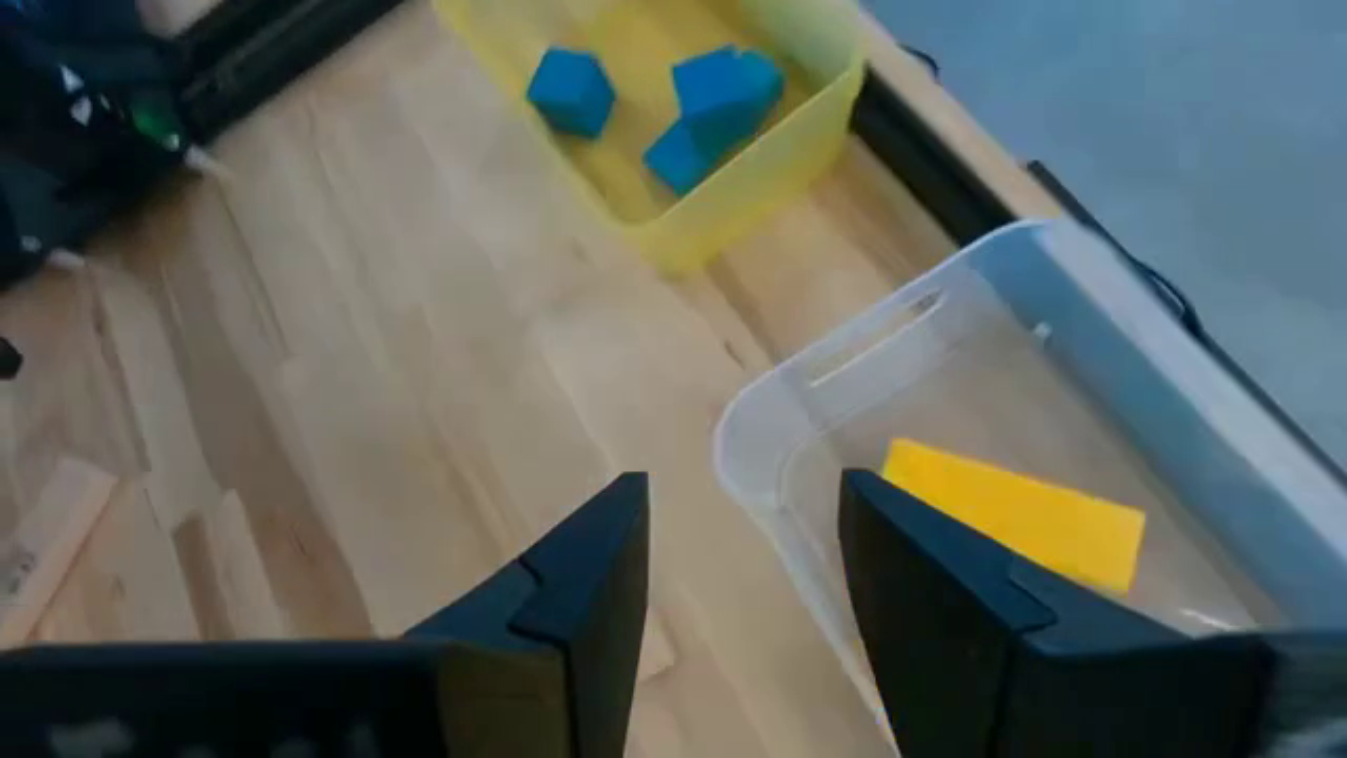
> Check whether the blue block @ (573, 95) measures more than 10 centimetres from side to side. Answer yes or no.
No.
> How far away from the viewer does the yellow block @ (1063, 527) sit in centimetres? Don't use digits.
Twenty-four centimetres.
